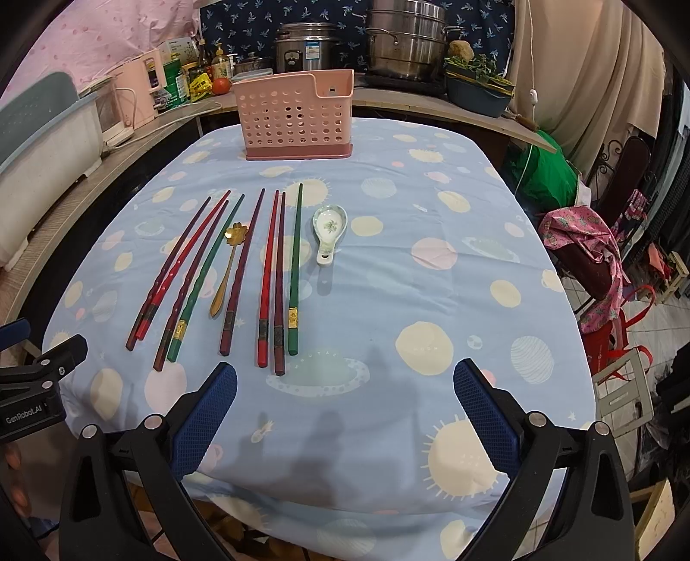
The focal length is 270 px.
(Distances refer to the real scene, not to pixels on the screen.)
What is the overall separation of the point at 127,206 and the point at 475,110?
93.9 cm

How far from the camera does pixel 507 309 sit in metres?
0.224

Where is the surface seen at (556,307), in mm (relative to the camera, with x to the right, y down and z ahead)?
(227, 19, 224)

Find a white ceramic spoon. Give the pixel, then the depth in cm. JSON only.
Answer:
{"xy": [328, 228], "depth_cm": 28.5}

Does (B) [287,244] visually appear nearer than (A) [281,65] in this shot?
Yes

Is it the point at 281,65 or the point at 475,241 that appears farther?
the point at 281,65

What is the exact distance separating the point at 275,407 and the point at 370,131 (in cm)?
52.4

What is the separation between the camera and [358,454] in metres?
0.155

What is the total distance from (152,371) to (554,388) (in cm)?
35.9

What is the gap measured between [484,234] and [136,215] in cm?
51.5

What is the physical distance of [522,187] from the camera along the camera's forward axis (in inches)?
31.07

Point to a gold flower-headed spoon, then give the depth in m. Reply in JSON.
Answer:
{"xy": [228, 263], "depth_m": 0.258}

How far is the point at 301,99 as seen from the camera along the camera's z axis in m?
0.319

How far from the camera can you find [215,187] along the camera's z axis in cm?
35.3

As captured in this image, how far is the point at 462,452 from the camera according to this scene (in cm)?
15.1

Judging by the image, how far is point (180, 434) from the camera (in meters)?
0.061

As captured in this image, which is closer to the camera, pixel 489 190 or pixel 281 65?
pixel 489 190

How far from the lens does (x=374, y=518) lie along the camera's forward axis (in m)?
0.126

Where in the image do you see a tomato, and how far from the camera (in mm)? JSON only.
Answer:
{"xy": [222, 84], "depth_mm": 699}

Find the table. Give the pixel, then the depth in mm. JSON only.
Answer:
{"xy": [517, 302], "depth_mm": 229}

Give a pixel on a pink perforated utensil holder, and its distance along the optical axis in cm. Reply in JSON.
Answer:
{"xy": [298, 118], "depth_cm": 34.3}

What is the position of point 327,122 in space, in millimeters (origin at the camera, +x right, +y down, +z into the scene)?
(-31, -257, 353)
